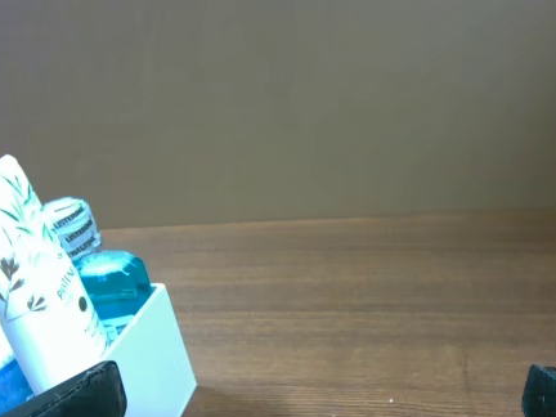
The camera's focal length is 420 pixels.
(1) Left or right: where is the white leaf-printed tube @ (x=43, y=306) relative to the jaws?
Solution: left
(2) How far in front of the end effector tip, along its axis, is the white leaf-printed tube, in cm? Digits only.
Solution: 10.1
